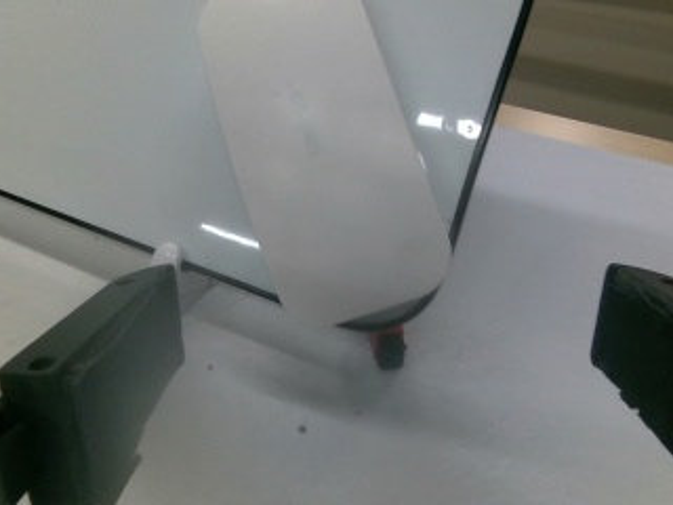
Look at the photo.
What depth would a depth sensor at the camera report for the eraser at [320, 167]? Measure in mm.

about 155 mm

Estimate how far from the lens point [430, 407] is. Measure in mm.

about 185 mm

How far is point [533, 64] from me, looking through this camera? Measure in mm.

about 1423 mm

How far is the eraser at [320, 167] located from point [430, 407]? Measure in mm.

about 106 mm

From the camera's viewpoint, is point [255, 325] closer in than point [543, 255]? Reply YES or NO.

YES

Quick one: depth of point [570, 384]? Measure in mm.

about 197 mm

